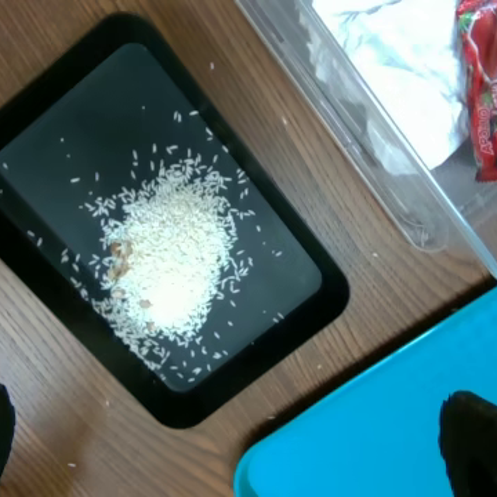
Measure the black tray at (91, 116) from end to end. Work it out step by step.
True span ≈ 29.4 cm
Endpoints: (28, 88), (265, 369)
Apparent span = √((265 - 28)² + (369 - 88)²) = 368 px
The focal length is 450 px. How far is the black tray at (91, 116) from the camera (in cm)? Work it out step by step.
Depth = focal length · true span / apparent span = 450 · 29.4 / 368 = 36.0 cm
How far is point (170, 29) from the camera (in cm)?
33.4
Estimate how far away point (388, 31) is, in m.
0.319
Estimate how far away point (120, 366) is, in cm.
38.4
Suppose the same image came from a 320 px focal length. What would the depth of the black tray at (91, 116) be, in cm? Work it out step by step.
Depth = focal length · true span / apparent span = 320 · 29.4 / 368 = 25.6 cm
